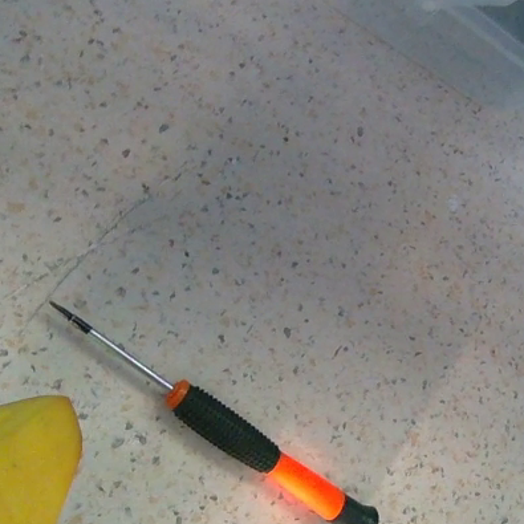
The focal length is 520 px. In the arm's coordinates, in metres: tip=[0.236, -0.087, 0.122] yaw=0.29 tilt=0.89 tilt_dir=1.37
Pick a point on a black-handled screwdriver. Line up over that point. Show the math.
Black-handled screwdriver: pixel (220, 427)
Spot straight below the gripper: (188, 407)
Error right in the picture ≈ 0.013 m
Error up in the picture ≈ -0.007 m
Picture right, in the arm's axes = (cos(yaw), sin(yaw)) = (cos(0.29), sin(0.29)) = (0.958, 0.286)
Picture up, in the arm's axes = (-sin(yaw), cos(yaw)) = (-0.286, 0.958)
Move = error right · picture right + error up · picture up = 0.013 · (0.958, 0.286) + (-0.007) · (-0.286, 0.958) = (0.014, -0.003) m
New position = tip + move = (0.236, -0.087) + (0.014, -0.003) = (0.250, -0.090) m
Length of the move = √(0.014² + (-0.003)²) = 0.014 m
Lined up before the move (within 0.02 m)? 0.014 < 0.02, so yes
